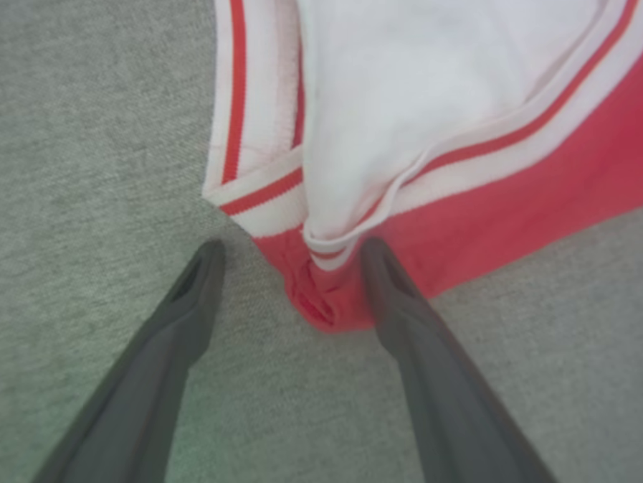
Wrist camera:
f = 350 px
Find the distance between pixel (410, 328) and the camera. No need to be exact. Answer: 0.07 m, roughly.
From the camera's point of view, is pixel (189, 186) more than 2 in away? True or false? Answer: true
